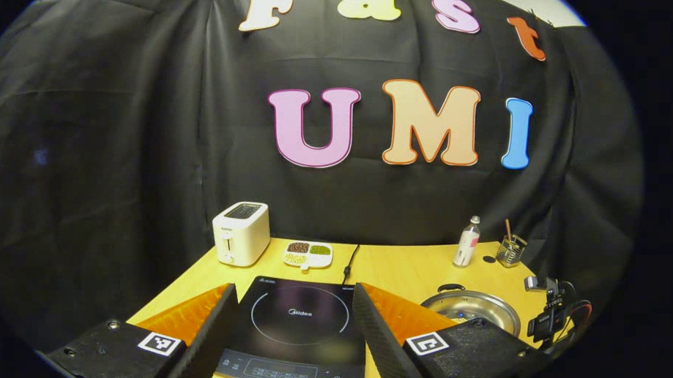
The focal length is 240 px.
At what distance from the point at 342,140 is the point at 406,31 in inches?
19.88

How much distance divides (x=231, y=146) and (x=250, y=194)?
0.212 metres

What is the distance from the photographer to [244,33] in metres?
0.651

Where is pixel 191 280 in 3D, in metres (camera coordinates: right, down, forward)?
(-0.373, 0.286, 0.491)

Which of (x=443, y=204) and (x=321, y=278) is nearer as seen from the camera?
(x=321, y=278)

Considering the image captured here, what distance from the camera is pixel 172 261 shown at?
2.183ft

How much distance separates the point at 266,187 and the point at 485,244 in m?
0.890

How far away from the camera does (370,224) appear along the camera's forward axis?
79.3cm

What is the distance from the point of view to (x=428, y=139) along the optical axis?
681 millimetres

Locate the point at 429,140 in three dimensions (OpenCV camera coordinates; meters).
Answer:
(0.297, -0.167, 0.682)

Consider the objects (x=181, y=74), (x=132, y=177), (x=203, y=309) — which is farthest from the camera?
(x=181, y=74)

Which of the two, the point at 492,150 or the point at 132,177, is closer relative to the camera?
the point at 132,177

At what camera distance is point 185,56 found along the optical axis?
62.2 cm

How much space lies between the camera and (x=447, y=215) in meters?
0.763

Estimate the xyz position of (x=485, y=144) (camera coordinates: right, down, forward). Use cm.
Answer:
(52.1, -16.5, 67.5)

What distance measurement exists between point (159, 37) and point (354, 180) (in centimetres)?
92.3

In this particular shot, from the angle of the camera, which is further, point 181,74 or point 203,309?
point 181,74

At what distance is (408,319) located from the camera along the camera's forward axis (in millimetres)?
101

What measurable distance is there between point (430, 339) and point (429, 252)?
76.6 cm

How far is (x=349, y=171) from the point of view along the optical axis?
750mm

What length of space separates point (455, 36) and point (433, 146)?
1.592 feet

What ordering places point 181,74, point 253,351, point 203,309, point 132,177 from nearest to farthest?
point 203,309 → point 253,351 → point 132,177 → point 181,74

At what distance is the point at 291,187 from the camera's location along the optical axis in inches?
30.95
